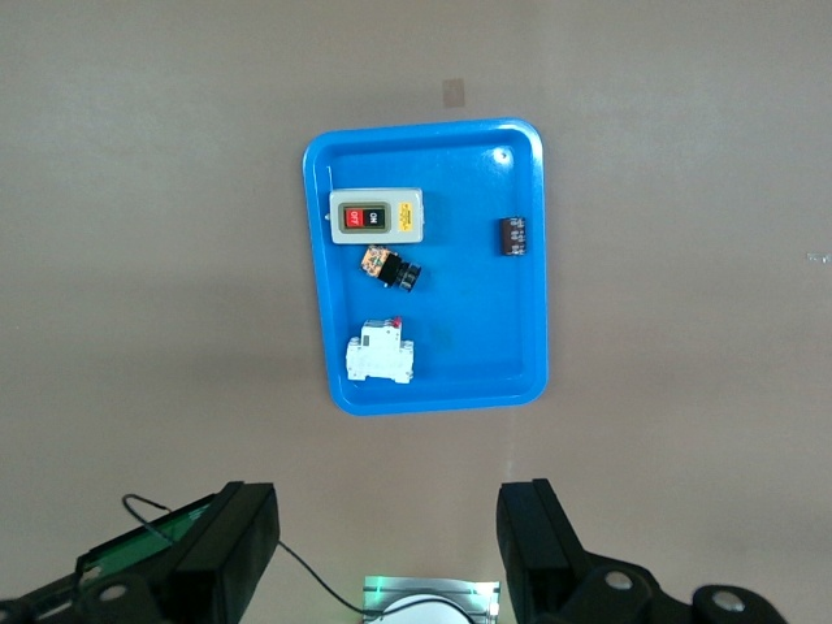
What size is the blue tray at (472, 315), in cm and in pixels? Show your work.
Physical size ≈ 32.9 cm
Edges: (420, 125), (440, 408)
Apparent size = √((440 − 420)² + (408 − 125)²) = 284 px
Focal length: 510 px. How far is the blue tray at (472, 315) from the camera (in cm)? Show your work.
Depth = focal length × physical size / apparent size = 510 × 32.9 / 284 = 59.1 cm
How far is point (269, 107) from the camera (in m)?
0.563
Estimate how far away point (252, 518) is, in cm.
15.6
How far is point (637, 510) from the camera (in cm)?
68.6
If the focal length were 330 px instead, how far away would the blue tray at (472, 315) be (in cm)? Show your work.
Depth = focal length × physical size / apparent size = 330 × 32.9 / 284 = 38.2 cm
